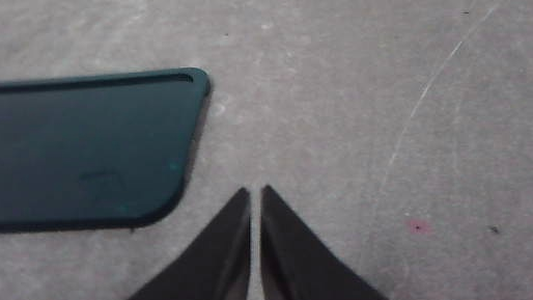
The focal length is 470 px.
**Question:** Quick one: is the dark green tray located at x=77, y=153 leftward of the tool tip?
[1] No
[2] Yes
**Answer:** 2

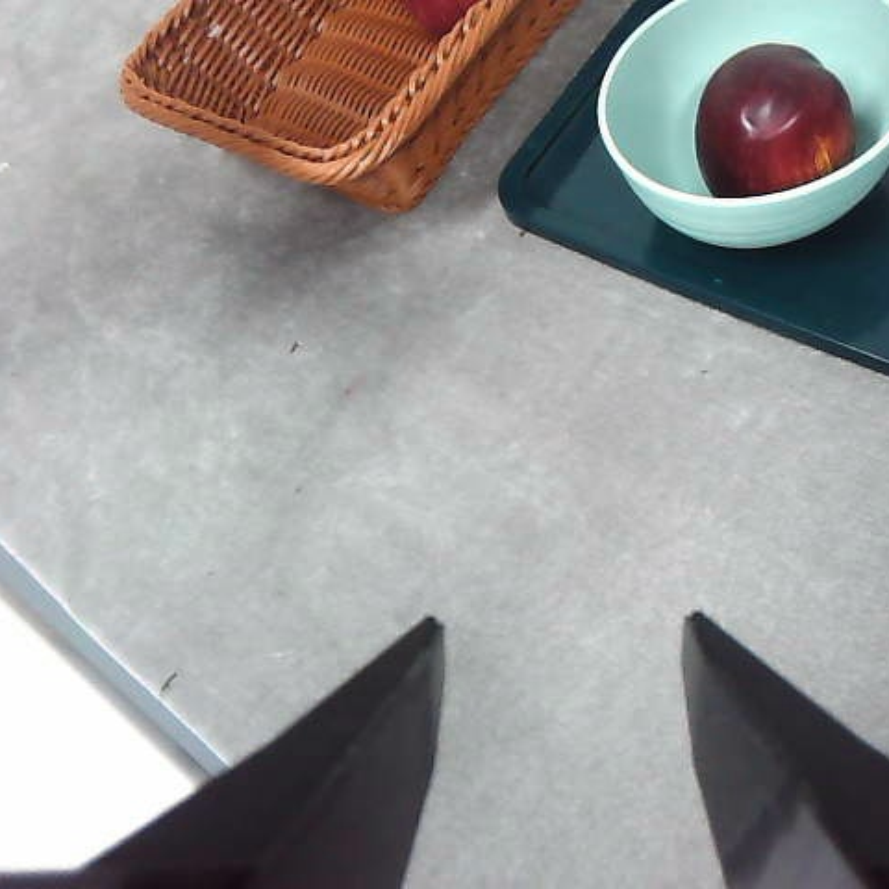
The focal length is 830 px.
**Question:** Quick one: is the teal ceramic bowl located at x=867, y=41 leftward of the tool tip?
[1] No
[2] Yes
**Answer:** 1

